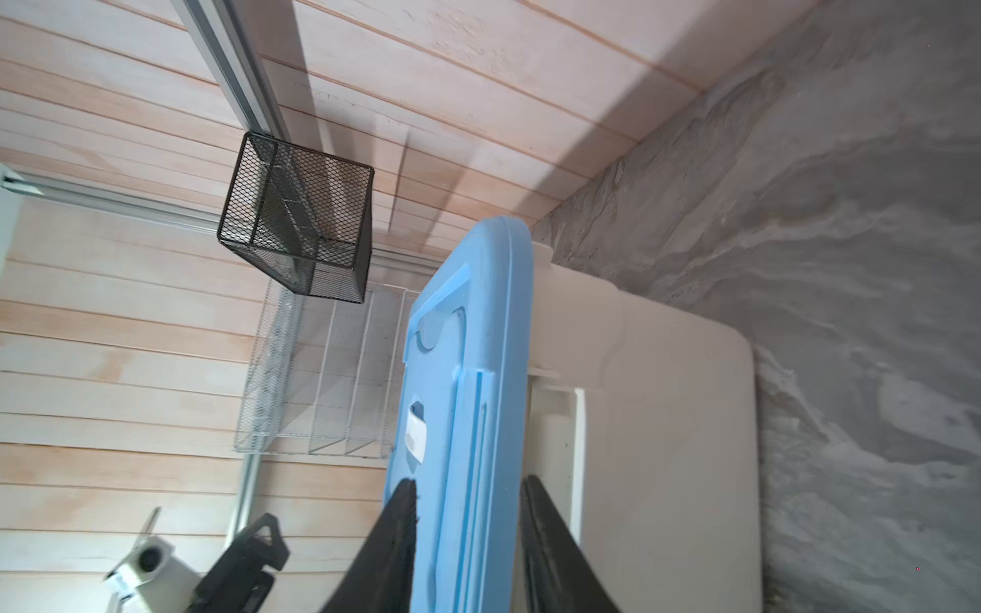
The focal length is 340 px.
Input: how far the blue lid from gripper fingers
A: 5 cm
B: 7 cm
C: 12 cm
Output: A
